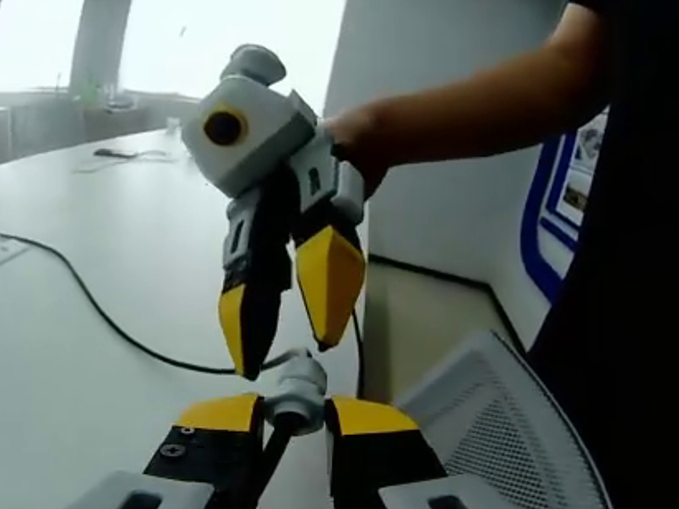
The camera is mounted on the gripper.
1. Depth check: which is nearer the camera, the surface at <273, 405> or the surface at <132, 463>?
the surface at <273, 405>
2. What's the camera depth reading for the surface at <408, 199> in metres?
~2.4 meters
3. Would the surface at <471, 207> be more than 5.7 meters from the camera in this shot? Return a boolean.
false
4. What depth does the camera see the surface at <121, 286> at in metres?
~0.4 meters
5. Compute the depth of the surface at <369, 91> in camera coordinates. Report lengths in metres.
~2.2 meters
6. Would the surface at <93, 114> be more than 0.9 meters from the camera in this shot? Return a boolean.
true
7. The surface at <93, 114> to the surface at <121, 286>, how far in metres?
~2.4 meters
